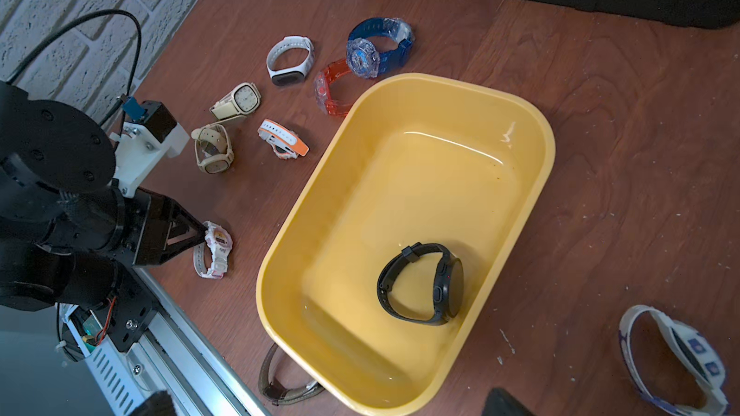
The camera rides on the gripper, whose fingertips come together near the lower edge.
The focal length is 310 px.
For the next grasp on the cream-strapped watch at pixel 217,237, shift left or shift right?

Left

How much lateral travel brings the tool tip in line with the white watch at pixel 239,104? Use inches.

5.1in left

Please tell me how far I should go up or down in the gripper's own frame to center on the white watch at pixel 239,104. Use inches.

1.8in up

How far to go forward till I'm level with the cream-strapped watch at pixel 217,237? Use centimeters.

25.3cm

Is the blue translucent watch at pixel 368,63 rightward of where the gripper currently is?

Yes

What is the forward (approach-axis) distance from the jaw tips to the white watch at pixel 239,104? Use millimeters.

382mm

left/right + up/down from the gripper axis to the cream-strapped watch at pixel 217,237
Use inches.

5.3in left / 3.0in down

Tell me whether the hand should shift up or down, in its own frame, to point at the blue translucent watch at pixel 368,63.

Up

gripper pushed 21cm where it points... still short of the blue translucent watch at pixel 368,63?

Yes

